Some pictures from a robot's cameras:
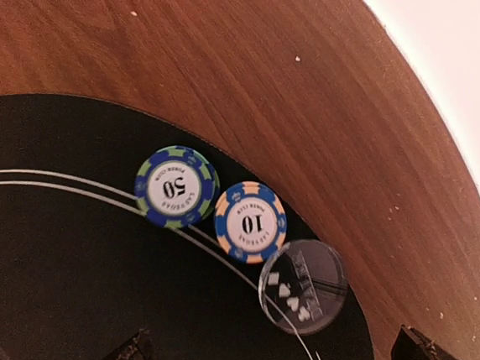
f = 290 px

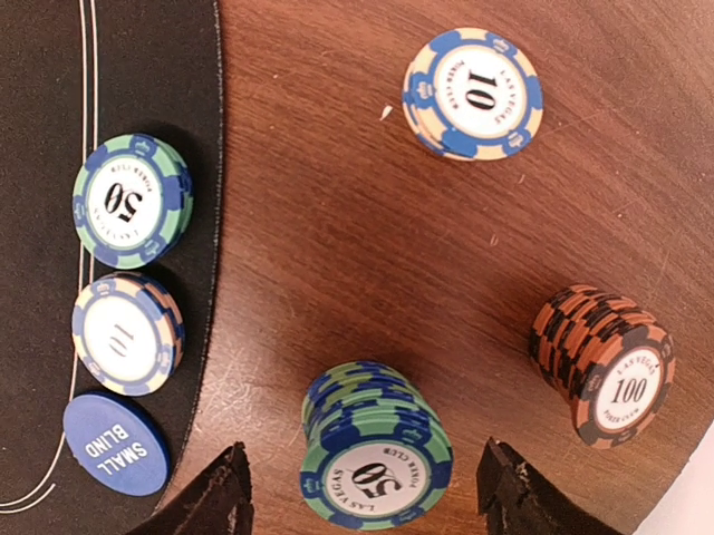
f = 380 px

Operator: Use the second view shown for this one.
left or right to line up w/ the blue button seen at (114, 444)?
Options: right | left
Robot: left
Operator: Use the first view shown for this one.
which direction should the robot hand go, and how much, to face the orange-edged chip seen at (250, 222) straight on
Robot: 1.3 cm to the left and 1.7 cm up.
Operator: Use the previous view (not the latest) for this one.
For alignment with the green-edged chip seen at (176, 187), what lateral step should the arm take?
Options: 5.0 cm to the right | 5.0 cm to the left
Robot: 5.0 cm to the left
